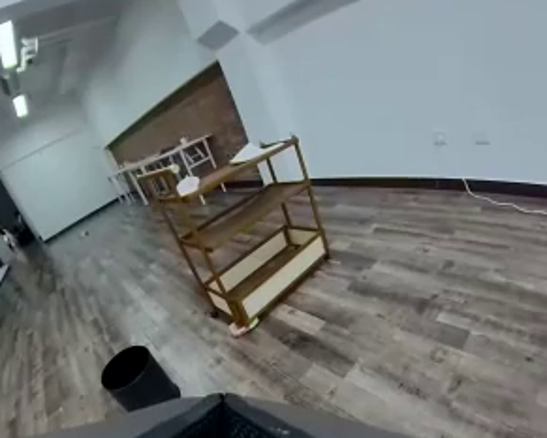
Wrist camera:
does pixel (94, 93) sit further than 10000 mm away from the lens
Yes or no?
No.
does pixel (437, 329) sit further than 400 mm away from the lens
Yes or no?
Yes.
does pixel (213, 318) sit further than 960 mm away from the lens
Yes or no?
Yes.
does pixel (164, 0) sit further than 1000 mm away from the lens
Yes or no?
Yes.
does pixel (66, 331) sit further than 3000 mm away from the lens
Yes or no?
No.
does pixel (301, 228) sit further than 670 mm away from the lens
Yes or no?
Yes.
